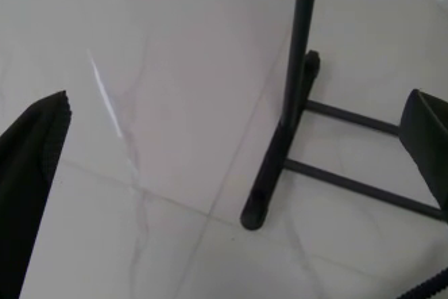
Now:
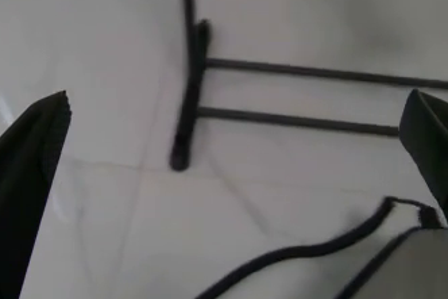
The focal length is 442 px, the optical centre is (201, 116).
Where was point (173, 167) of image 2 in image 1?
[243, 223]
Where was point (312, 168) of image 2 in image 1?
[406, 263]
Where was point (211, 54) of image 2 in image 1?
[312, 95]
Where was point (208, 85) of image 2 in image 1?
[302, 133]
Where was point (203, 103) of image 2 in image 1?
[292, 153]
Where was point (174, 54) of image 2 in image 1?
[272, 86]
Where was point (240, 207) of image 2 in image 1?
[310, 290]
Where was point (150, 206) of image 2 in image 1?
[211, 262]
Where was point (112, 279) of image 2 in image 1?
out of view
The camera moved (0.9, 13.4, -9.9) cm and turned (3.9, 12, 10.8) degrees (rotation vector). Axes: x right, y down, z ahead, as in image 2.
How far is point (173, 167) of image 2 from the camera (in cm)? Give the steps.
Match in image 1: (243, 223)
Lens distortion: small
With the camera's turn undone = (243, 223) rotated by (-3.9, -12, -10.8) degrees = (173, 254)
Disparity in y = 254 - 167 = 87 px
Pixels from centre = 254 - 116 = 138 px
Depth = (focal length × move down - pixels from centre × move ahead) / disparity = (442 × 13.4 - 138 × (-9.9)) / 87 = (5922.8 - (-1366.2)) / 87 = 7289 / 87 = 83.8 cm
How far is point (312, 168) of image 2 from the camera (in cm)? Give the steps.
Match in image 1: (406, 263)
Lens distortion: small
With the camera's turn undone = (406, 263) rotated by (-3.9, -12, -10.8) degrees = (330, 254)
Disparity in y = 254 - 168 = 86 px
Pixels from centre = 254 - 116 = 138 px
Depth = (focal length × move down - pixels from centre × move ahead) / disparity = (442 × 13.4 - 138 × (-9.9)) / 86 = (5922.8 - (-1366.2)) / 86 = 7289 / 86 = 84.8 cm
